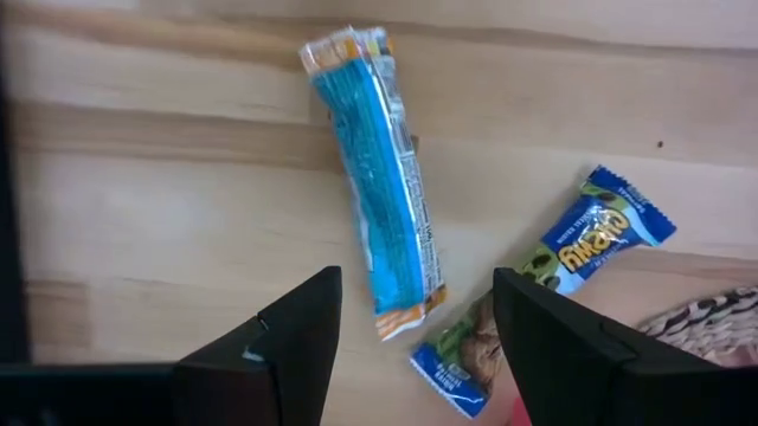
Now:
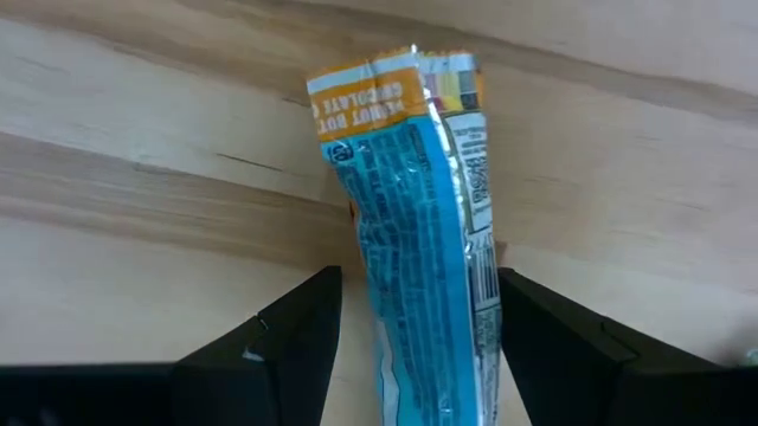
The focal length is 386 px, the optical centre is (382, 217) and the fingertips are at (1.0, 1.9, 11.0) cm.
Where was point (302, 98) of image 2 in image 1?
[291, 67]
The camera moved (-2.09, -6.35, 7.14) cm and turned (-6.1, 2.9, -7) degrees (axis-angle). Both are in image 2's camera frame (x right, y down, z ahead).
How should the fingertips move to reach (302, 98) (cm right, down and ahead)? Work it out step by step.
Match in image 1: (291, 67)
Lens distortion: small
Corrected for the turn = (291, 67) rotated by (6.1, -2.9, 7) degrees = (288, 3)
Disparity in y = 3 − 98 = -95 px
Pixels from centre = 3 − 217 = -214 px
Depth = (focal length × move down − pixels from centre × move ahead) ÷ disparity = (386 × (-6.35) − (-214) × 7.14) ÷ (-95) = (-2451.1 − (-1527.96)) ÷ (-95) = -923.14 ÷ (-95) = 9.7 cm
Right of the camera = (x − centre x) × depth ÷ focal length = (302 − 382) × 9.7 ÷ 386 = -2.0 cm
Down from the camera = (y − centre y) × depth ÷ focal length = (98 − 217) × 9.7 ÷ 386 = -3.0 cm
Offset = (right, down, depth) − fingertips = (-2.0, -3.0, 9.7) − (1.0, 1.9, 11.0) = (-3.0, -4.9, -1.3) cm
Between the fingers? no
